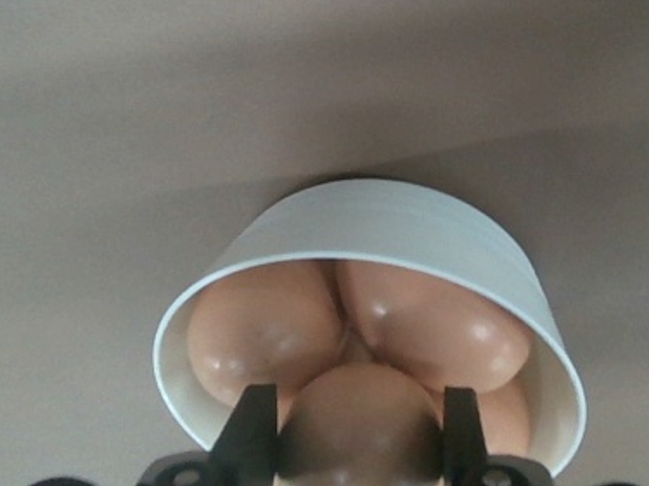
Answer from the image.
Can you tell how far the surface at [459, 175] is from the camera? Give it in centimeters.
18.8
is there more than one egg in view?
Yes, there are several.
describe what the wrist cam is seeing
A white bowl holding several shiny brown eggs sits on a plain grey-brown surface. The black gripper fingers are at the bottom of the view, on either side of the nearest egg.
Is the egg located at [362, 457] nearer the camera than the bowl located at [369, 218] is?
Yes.
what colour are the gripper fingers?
The gripper fingers are black.
